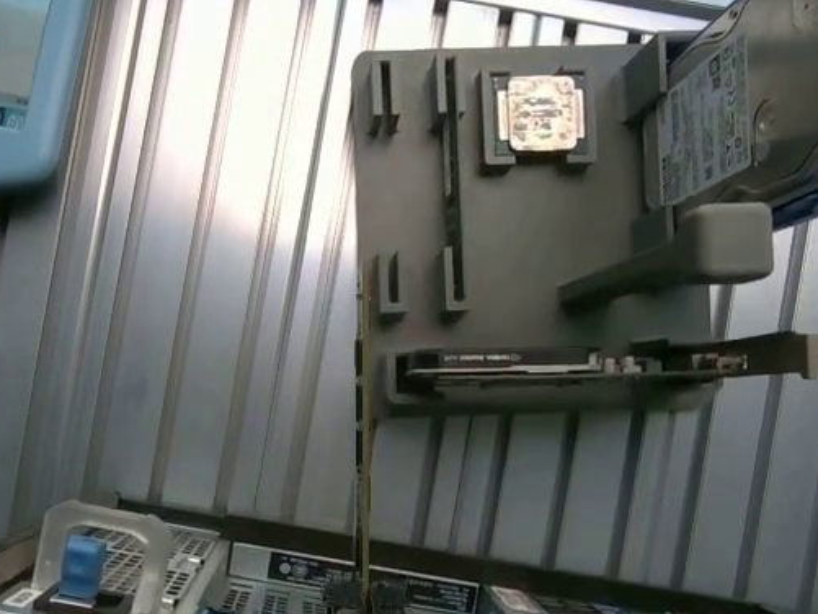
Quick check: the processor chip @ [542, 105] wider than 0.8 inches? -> Yes.
